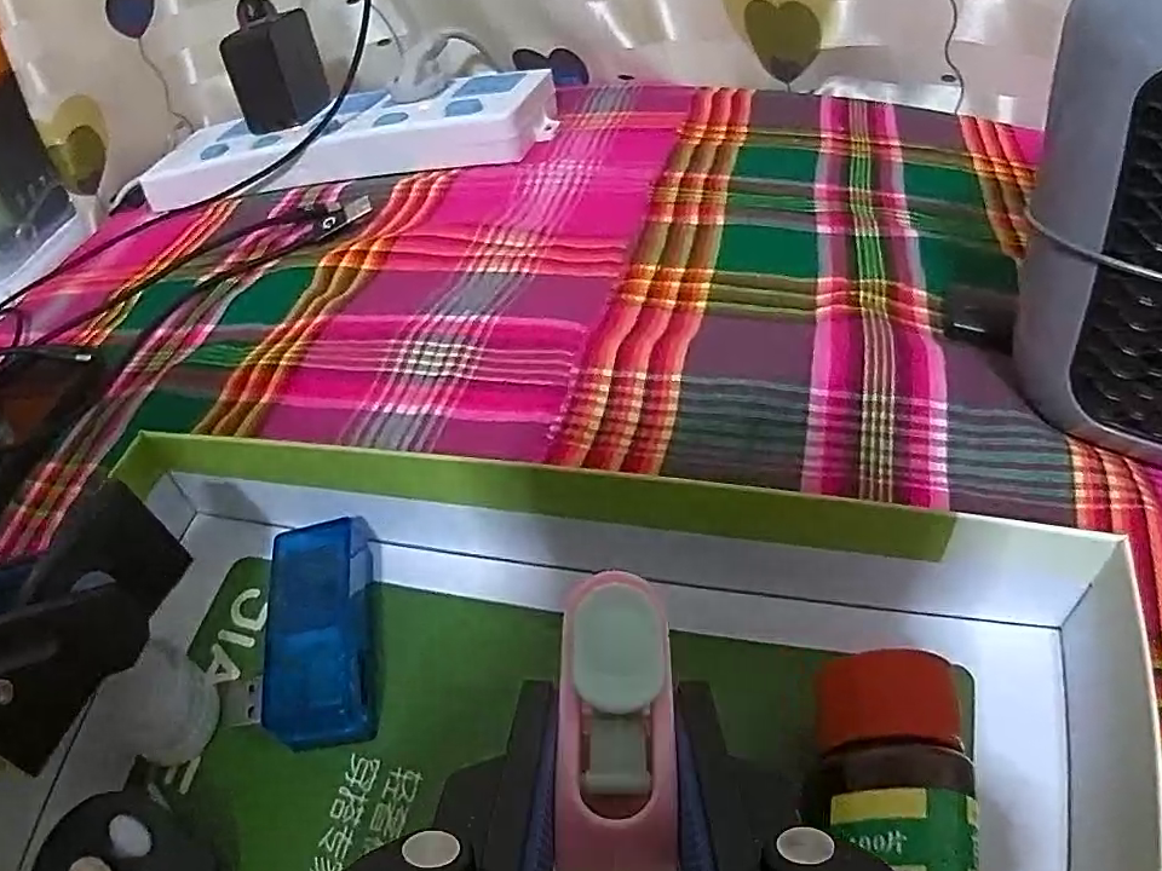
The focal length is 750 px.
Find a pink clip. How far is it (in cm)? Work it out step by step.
Pixel: (614, 801)
Opposite edges: (558, 727), (674, 727)
Size in the image = 674 - 558 = 116 px
Actual size ≈ 1.7 cm
Distance from the camera = focal length × actual size / size in the image = 750 × 1.7 / 116 = 11.0 cm
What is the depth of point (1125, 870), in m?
0.09
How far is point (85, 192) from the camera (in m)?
0.38
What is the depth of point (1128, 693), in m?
0.11
